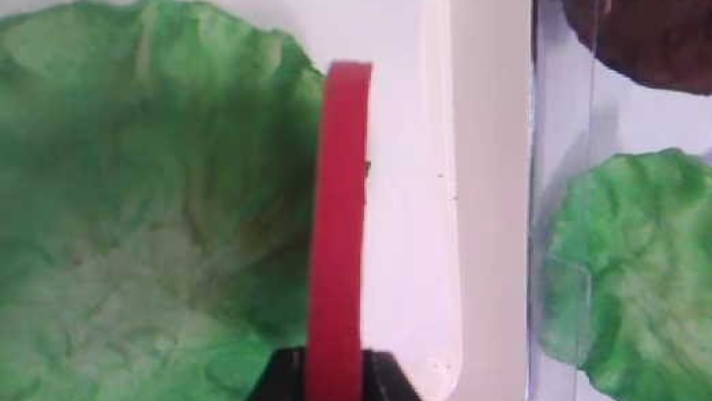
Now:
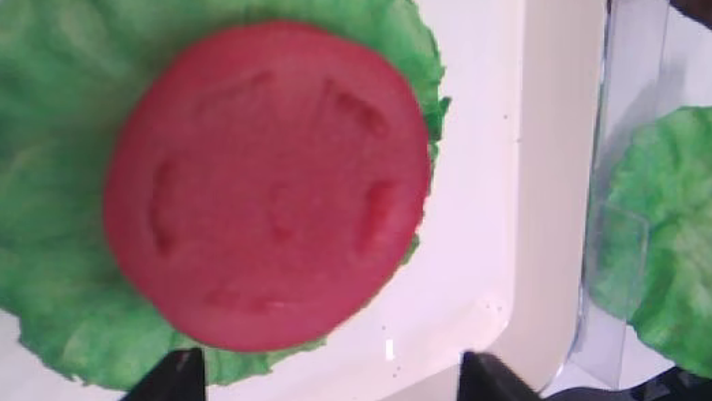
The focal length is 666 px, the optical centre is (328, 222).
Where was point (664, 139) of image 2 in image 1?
[601, 187]
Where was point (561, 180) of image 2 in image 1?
[500, 236]
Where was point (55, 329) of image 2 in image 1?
out of view
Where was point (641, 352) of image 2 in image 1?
[597, 391]
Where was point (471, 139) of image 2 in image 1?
[405, 201]
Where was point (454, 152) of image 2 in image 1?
[389, 215]
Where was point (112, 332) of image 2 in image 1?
out of view
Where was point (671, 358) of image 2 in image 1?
out of view
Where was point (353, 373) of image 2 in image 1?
out of view
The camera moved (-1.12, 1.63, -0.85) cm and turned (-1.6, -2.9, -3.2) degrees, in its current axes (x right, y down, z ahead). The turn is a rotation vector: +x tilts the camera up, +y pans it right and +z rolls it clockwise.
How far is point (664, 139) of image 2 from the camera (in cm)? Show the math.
In image 1: (601, 187)
Lens distortion: small
Without the rotation = (601, 187) rotated by (1.6, 2.9, 3.2) degrees = (644, 184)
Parallax in y = 184 − 139 = 45 px
Pixels from centre = 184 − 222 = -38 px
Depth = (focal length × move down − pixels from centre × move ahead) ÷ parallax = (666 × 1.63 − (-38) × (-0.85)) ÷ 45 = (1085.58 − 32.3) ÷ 45 = 1053.28 ÷ 45 = 23.4 cm
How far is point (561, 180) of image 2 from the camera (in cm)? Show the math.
In image 1: (500, 236)
Lens distortion: small
Without the rotation = (500, 236) rotated by (1.6, 2.9, 3.2) degrees = (536, 228)
Parallax in y = 228 − 180 = 48 px
Pixels from centre = 228 − 222 = 6 px
Depth = (focal length × move down − pixels from centre × move ahead) ÷ parallax = (666 × 1.63 − 6 × (-0.85)) ÷ 48 = (1085.58 − (-5.1)) ÷ 48 = 1090.68 ÷ 48 = 22.7 cm
